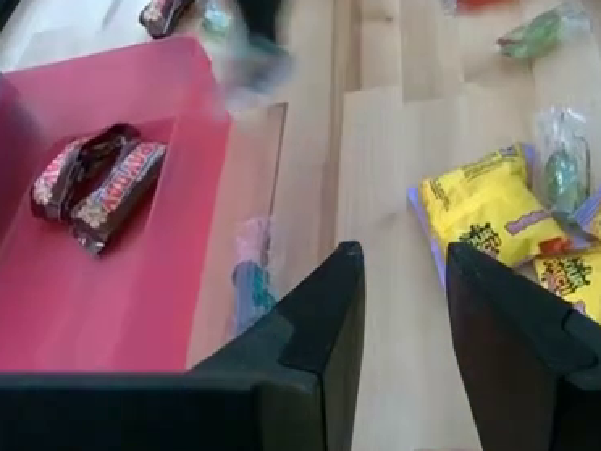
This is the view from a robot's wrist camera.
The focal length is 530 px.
How far are the gripper fingertips from the yellow candy packet at [477, 206]? (Unit: cm) Use a full sentence.

From the fingertips, the distance to the yellow candy packet at [477, 206] comes to 18.3 cm.

